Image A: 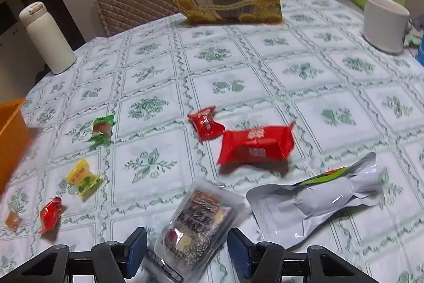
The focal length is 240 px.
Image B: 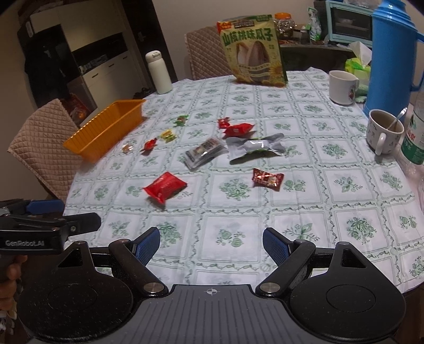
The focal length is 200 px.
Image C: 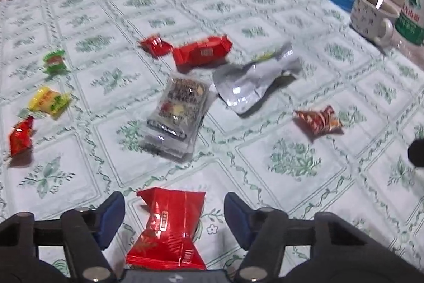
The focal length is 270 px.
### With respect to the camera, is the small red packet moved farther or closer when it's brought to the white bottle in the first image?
Farther

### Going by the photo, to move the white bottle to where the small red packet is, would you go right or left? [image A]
Right

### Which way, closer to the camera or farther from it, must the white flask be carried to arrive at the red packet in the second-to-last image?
Closer

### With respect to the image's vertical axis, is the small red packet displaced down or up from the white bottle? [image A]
Down

